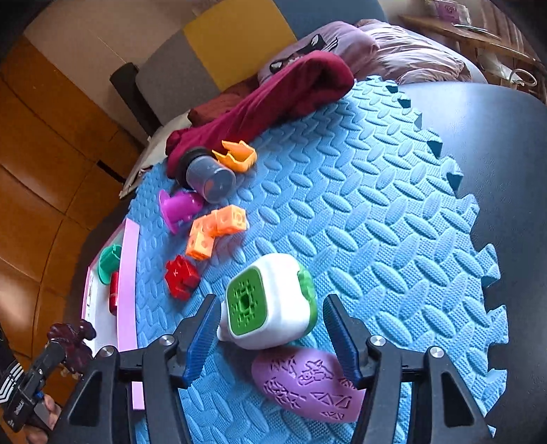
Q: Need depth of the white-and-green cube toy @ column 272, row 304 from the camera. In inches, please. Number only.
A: 3.9
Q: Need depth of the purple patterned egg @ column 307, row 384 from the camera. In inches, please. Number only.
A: 3.4
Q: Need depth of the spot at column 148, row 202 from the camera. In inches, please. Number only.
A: 14.6
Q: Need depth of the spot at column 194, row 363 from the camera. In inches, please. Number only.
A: 2.6
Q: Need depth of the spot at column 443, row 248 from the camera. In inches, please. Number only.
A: 4.5
